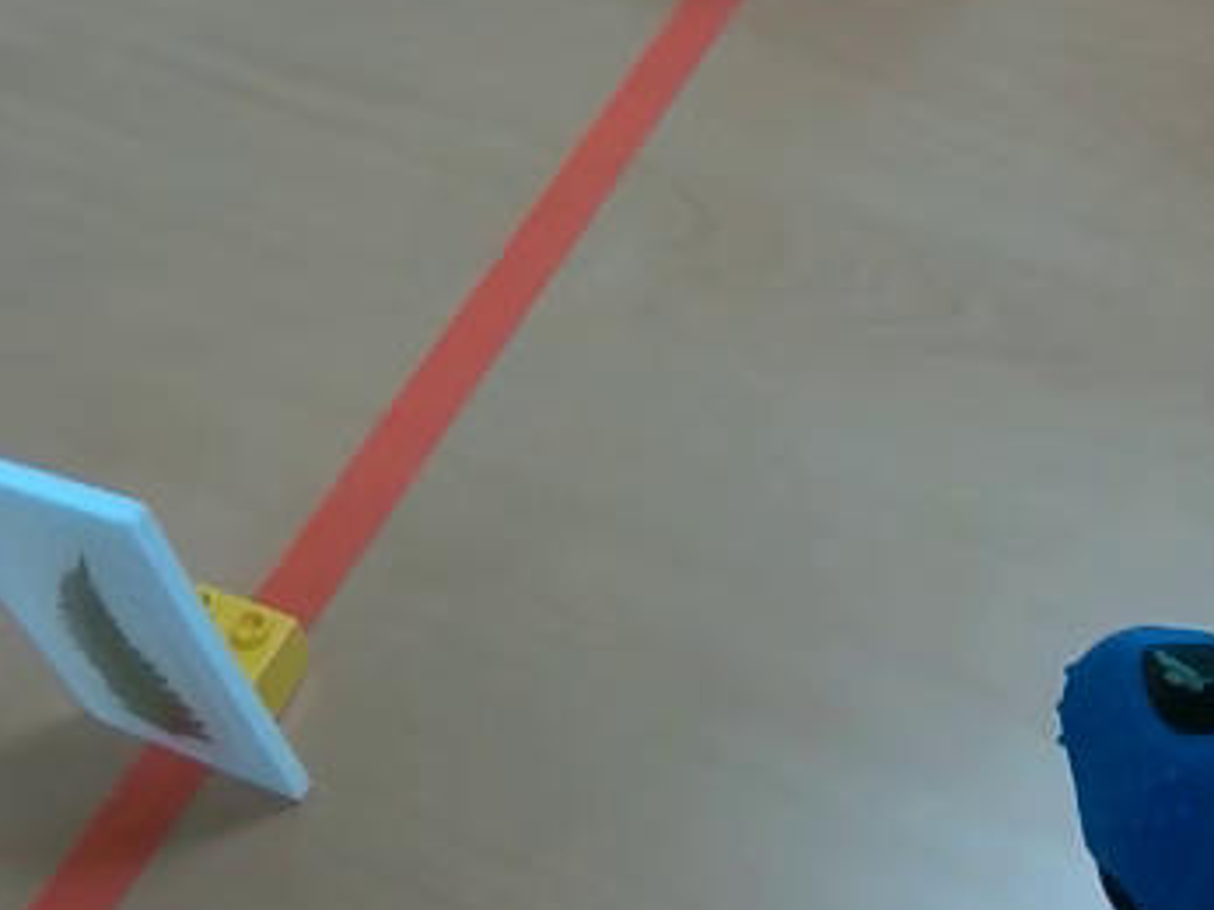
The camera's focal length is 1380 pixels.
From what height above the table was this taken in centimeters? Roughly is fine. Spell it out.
Thirty-two centimetres
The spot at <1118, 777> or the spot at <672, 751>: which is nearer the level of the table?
The spot at <672, 751>
